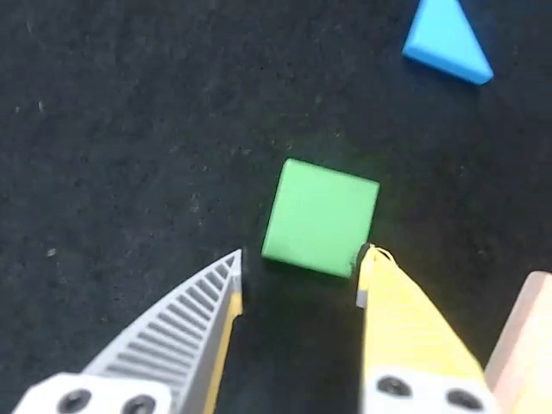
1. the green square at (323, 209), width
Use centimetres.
3.5 cm or so.
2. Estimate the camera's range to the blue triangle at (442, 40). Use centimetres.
I'd say 14.9 cm.
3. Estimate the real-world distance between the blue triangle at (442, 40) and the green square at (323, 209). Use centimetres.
Close to 7.9 cm.
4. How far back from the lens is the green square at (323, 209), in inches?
5.5 in, roughly.
